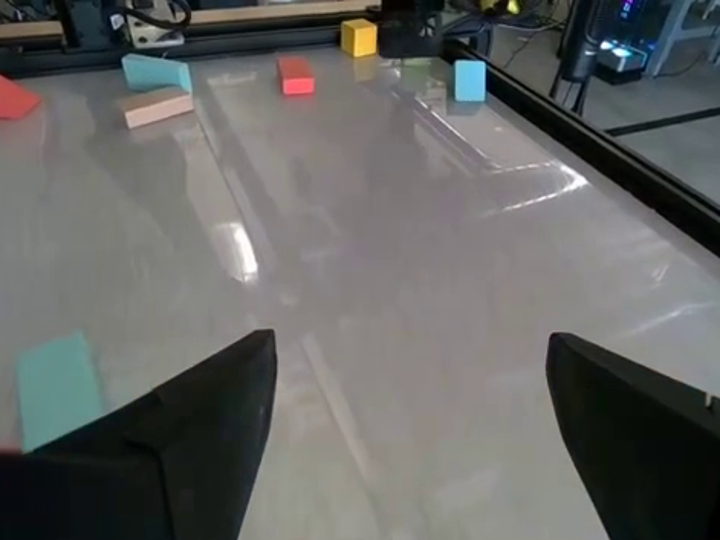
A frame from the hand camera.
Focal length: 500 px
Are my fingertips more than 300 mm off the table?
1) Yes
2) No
2)
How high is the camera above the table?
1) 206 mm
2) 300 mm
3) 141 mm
1)
